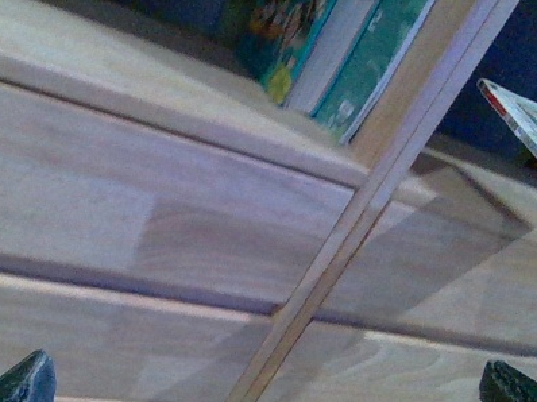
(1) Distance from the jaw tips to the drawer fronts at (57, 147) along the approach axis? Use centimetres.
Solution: Estimated 28.0 cm.
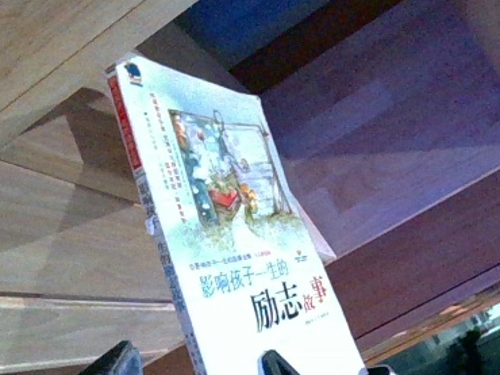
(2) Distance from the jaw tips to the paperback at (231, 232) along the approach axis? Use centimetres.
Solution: Estimated 18.3 cm.
